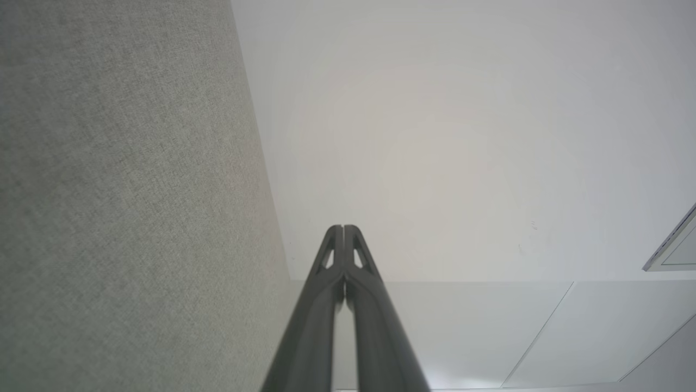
Depth reading at the spot at pixel 370,173? approx. 58.8 cm
What's the distance between the spot at pixel 554,174 and the spot at pixel 370,173? approx. 38.0 cm
If I'm looking through this camera, how far away is the spot at pixel 286,98? approx. 51.6 cm
